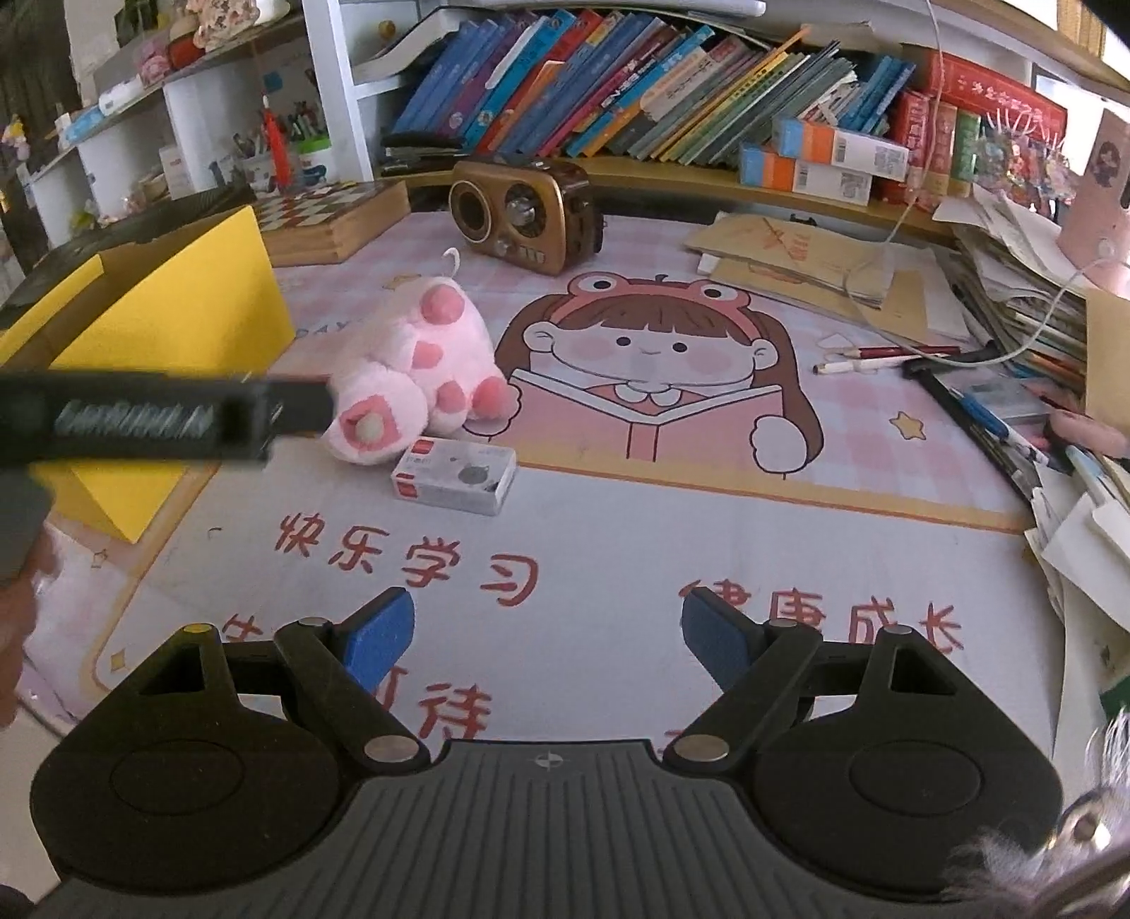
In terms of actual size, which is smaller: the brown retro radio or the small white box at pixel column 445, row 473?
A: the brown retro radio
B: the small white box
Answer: B
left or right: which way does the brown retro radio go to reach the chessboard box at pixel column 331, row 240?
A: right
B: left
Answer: B
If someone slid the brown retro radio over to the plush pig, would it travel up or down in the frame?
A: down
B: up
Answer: A
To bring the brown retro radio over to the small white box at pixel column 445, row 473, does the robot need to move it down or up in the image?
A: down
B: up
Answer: A
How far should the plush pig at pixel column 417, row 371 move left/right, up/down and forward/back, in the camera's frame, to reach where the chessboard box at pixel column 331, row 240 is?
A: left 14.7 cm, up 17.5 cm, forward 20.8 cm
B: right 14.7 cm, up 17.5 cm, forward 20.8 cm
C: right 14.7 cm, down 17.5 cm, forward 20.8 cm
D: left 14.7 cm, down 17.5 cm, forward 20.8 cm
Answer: A
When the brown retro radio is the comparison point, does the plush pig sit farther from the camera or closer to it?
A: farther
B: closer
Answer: B
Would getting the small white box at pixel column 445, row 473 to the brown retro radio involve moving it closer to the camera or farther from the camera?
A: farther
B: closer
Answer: A
